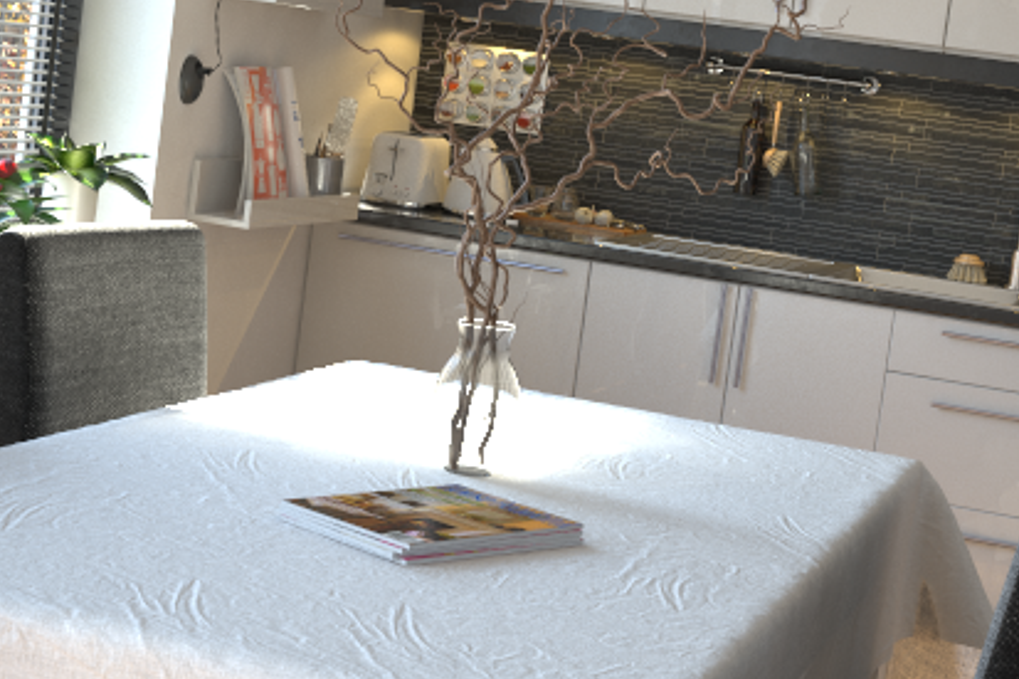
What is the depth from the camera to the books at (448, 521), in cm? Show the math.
Edge pixels: (280, 507), (581, 542)
Real span across the view ≈ 32.4 cm
Span in the image = sqrt((581 - 280)^2 + (542 - 507)^2) = 303 px
Focal length ≈ 2190 px
Distance = focal length * real span / span in the image = 2190 * 32.4 / 303 = 234.2 cm
